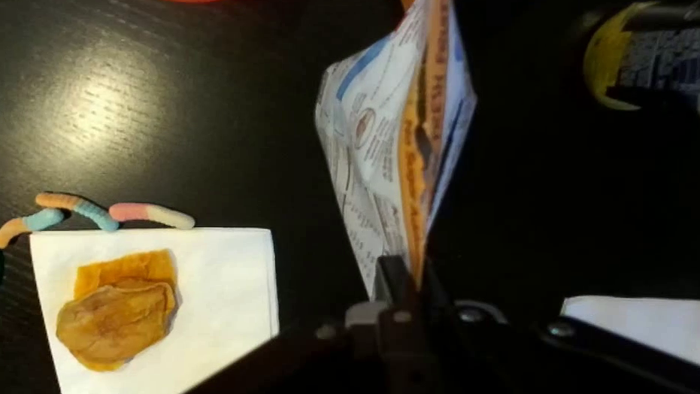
Query: Tell me the distance between the white napkin at pixel (228, 284) and the surface at (3, 108).
1) 6.1 centimeters
2) 18.2 centimeters
3) 12.6 centimeters
4) 8.7 centimeters
Result: 2) 18.2 centimeters
Query: The surface at (14, 128) or the surface at (634, 62): which one is nearer the camera?
1) the surface at (634, 62)
2) the surface at (14, 128)
Result: 1) the surface at (634, 62)
Query: Is the surface at (410, 164) in front of the surface at (30, 377), as seen from the camera?
1) Yes
2) No
Result: 1) Yes
Query: Measure the surface at (645, 318) to the surface at (14, 128), straight line.
1) 43.0 centimeters
2) 27.4 centimeters
3) 67.3 centimeters
4) 105.3 centimeters
Result: 1) 43.0 centimeters
